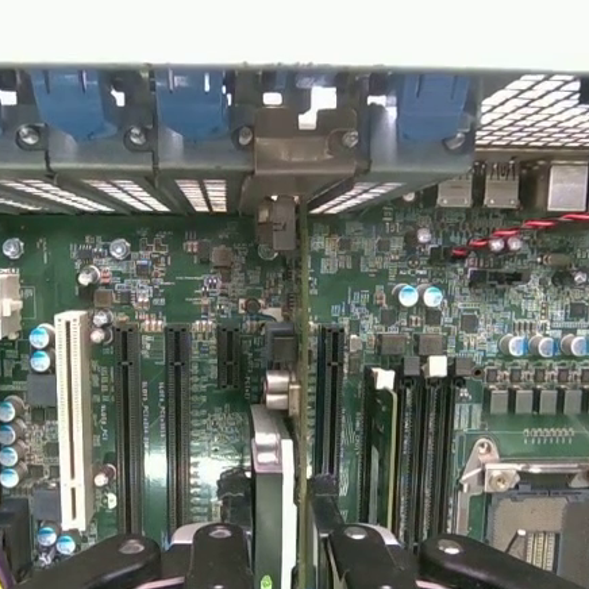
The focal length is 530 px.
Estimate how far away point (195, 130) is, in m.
0.094
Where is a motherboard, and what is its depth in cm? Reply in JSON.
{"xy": [466, 324], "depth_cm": 21.7}
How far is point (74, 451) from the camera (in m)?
0.207
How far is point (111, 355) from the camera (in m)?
0.213
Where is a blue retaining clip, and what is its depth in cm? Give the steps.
Location: (189, 108)
Edge pixels: (158, 105), (228, 105)
Size in the image = 228 - 158 = 70 px
Actual size ≈ 1.2 cm
Distance from the camera = focal length × actual size / size in the image = 530 × 1.2 / 70 = 9.1 cm
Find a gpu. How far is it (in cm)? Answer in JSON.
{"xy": [274, 476], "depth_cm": 13.4}
